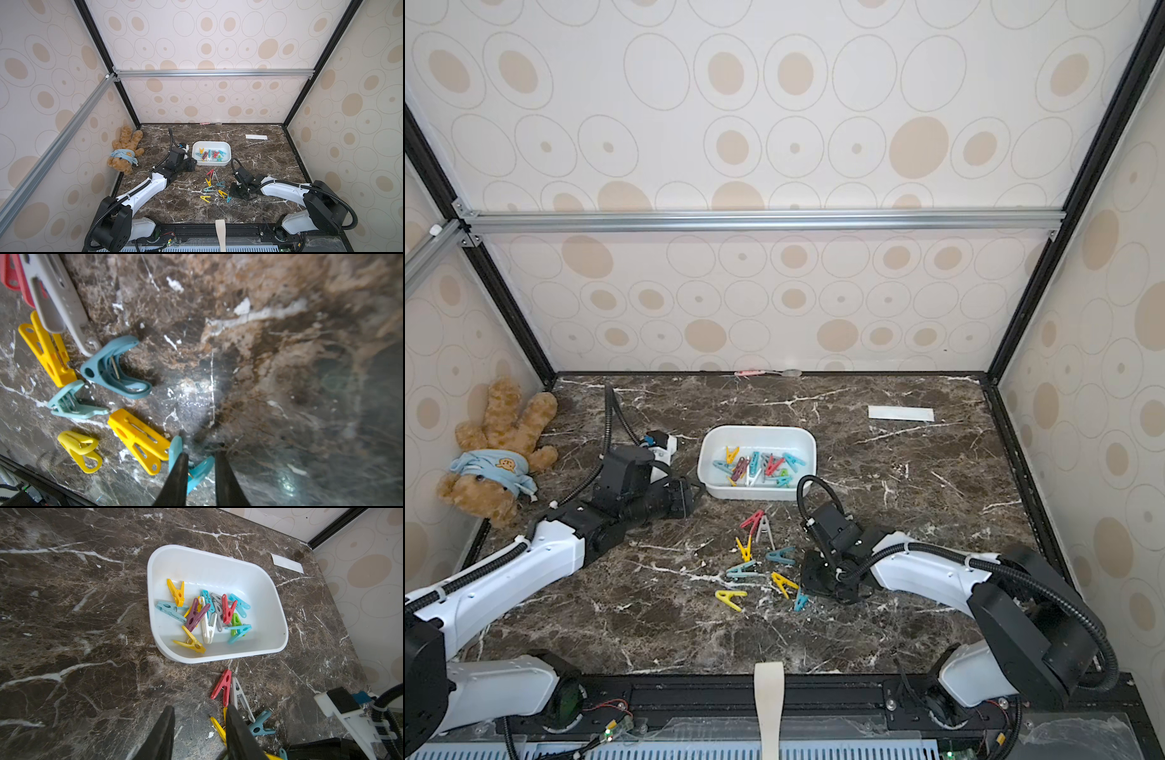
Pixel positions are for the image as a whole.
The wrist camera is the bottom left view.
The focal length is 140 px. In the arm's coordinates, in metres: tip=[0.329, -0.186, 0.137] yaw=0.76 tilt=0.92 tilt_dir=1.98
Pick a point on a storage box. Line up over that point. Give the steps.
Storage box: at (218, 562)
Where the gripper would land: (162, 702)
Error right in the picture: about 0.063 m
Error up in the picture: about 0.211 m
Picture right, in the arm's axes = (cos(yaw), sin(yaw)) = (cos(0.76), sin(0.76)) = (0.725, 0.689)
Picture up, in the arm's axes = (-sin(yaw), cos(yaw)) = (-0.689, 0.725)
Move = error right * picture right + error up * picture up = 0.063 * (0.725, 0.689) + 0.211 * (-0.689, 0.725) = (-0.100, 0.196) m
New position = tip + move = (0.329, -0.186) + (-0.100, 0.196) = (0.229, 0.010) m
Length of the move = sqrt((-0.100)^2 + 0.196^2) = 0.220 m
Lined up already (within 0.02 m)? 0.220 >= 0.02, so no
